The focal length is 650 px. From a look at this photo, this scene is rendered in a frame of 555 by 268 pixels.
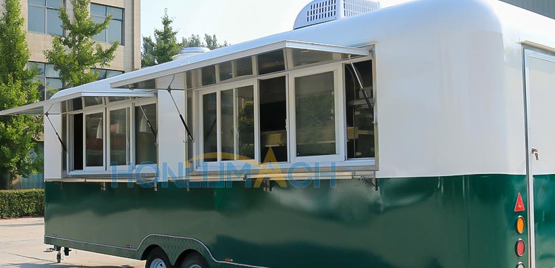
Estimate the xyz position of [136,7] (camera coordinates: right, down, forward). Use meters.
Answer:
(-6.73, -6.05, 31.56)

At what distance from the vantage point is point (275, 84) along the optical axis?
22.4 feet

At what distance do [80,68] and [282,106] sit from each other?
1901 cm

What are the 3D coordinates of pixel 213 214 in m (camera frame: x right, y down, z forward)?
(-0.72, 0.90, 7.32)

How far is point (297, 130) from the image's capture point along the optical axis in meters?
6.57

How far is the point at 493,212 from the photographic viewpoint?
17.2 feet

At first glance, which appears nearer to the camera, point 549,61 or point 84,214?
point 549,61

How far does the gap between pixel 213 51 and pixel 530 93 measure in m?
3.76

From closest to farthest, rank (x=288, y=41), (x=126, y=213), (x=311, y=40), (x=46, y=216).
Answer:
(x=288, y=41) < (x=311, y=40) < (x=126, y=213) < (x=46, y=216)

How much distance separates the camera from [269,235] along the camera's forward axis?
6.60m

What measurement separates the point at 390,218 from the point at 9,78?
21.9 m

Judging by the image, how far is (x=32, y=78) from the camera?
84.3 feet

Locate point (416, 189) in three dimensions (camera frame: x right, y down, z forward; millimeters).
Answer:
(1169, 467, 5426)

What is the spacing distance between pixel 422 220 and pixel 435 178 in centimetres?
37

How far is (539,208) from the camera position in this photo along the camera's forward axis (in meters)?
5.72

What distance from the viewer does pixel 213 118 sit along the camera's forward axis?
24.9ft

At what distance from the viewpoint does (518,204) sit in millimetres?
5439

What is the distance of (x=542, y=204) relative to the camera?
5770 millimetres

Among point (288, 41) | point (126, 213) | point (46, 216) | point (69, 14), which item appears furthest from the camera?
point (69, 14)

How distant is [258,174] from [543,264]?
288 centimetres

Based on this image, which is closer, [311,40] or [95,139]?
[311,40]

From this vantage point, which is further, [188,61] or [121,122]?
[121,122]

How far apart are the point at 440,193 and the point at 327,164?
1.26 meters
